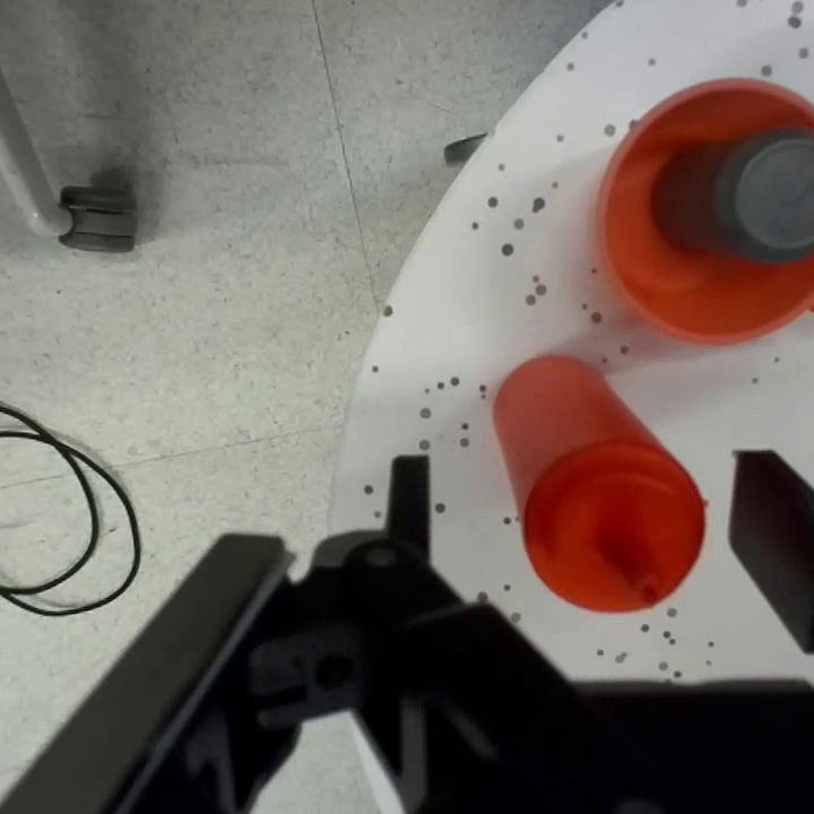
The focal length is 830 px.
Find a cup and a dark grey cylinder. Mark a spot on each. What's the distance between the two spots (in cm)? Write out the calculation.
Cup: pixel (712, 303), depth: about 18.9 cm
Dark grey cylinder: pixel (786, 193), depth: about 16.6 cm
Offset across the image: about 2.0 cm
Depth offset = 18.9 - 16.6 = 2.3 cm
Total distance = sqrt(offset across the image^2 + depth offset^2) = sqrt(2.0^2 + 2.3^2) = 3.0 cm
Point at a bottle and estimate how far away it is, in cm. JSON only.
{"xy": [550, 413], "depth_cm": 17.3}
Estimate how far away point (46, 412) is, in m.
0.813
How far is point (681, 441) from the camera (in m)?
0.239
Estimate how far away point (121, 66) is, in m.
0.737
